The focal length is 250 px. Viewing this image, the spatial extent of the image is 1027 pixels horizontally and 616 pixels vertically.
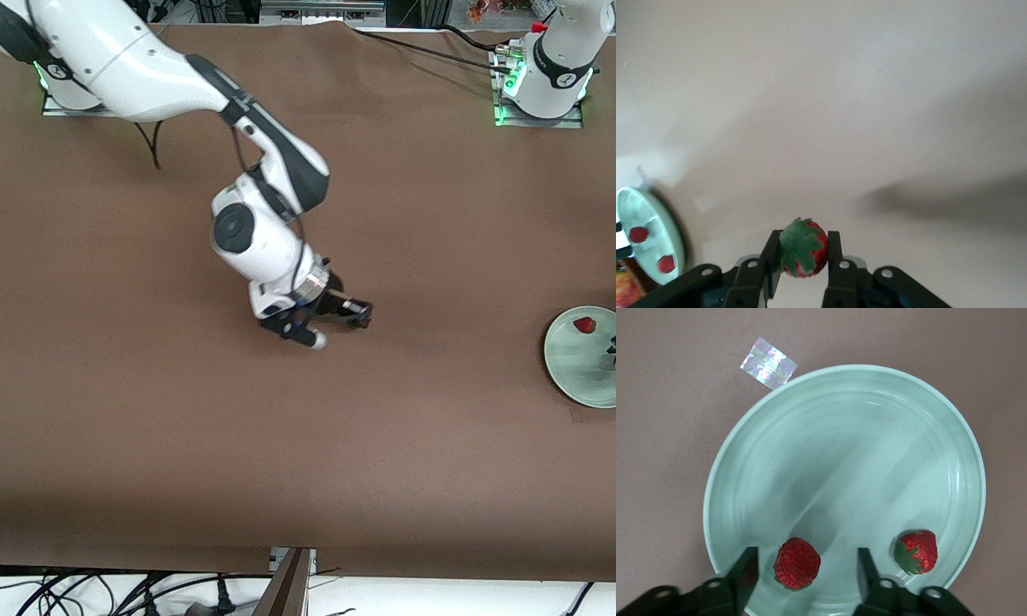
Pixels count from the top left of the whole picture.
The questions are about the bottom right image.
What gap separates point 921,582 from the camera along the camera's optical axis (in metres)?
0.203

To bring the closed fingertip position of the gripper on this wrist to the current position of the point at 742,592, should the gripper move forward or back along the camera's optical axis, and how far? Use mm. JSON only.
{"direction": "back", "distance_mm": 36}

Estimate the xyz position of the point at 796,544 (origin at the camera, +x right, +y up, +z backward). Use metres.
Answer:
(-0.019, -0.056, -0.174)

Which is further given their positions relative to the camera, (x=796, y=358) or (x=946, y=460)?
(x=946, y=460)

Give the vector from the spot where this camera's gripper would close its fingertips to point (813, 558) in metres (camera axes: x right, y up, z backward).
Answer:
(0.003, -0.003, -0.010)

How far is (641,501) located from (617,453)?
33 mm

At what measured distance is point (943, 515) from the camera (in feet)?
0.660

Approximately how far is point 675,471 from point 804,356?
11.4 centimetres

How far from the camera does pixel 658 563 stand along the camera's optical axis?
173mm

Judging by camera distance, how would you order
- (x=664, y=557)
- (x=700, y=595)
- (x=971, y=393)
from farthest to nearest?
(x=971, y=393) > (x=664, y=557) > (x=700, y=595)

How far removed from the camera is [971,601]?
23.6 cm

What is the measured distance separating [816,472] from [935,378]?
114 mm

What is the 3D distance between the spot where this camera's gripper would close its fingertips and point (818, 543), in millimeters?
26

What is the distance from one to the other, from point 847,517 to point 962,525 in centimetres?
9.3

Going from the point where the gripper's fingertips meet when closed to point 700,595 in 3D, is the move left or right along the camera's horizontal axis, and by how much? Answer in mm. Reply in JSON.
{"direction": "left", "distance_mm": 42}

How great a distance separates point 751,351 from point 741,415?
0.042m

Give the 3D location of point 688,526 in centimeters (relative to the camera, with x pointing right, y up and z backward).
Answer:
(-9.4, -4.4, -17.3)

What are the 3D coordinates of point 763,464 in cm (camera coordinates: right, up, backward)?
(-4.0, 0.0, -16.7)

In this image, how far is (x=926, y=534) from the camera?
0.196 m

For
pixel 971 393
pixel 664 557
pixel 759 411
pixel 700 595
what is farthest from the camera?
pixel 971 393

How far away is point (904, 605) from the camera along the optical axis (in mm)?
104

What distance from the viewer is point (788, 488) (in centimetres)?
17.7

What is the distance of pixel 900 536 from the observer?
20.1 cm

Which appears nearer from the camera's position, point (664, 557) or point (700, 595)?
point (700, 595)

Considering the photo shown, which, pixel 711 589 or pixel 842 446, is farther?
pixel 842 446

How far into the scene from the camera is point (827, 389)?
0.160m

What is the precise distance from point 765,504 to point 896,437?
106 mm
